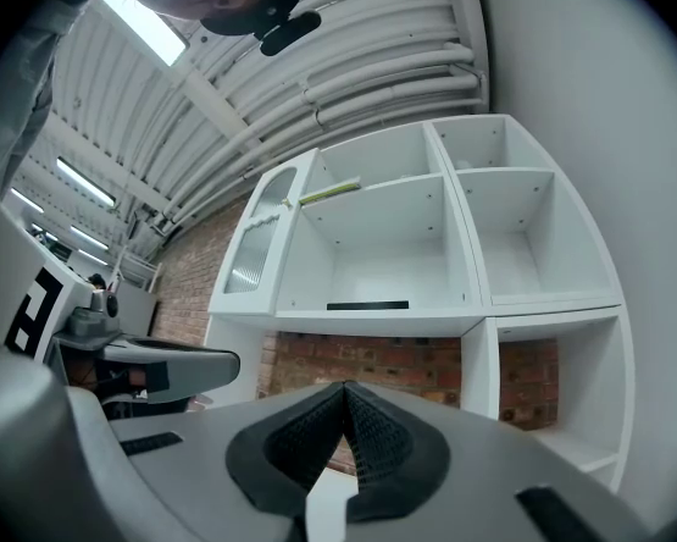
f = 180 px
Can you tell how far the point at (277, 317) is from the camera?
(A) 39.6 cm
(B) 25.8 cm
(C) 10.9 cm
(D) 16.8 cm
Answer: A
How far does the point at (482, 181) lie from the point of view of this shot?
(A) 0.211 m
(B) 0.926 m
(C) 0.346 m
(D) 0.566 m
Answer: C
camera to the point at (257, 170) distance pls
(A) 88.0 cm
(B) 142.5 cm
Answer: B
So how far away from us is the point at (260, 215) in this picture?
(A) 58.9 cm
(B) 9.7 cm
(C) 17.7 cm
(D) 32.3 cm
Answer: A
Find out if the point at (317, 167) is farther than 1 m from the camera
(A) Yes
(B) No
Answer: B
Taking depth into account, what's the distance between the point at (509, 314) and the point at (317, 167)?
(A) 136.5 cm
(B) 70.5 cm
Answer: B
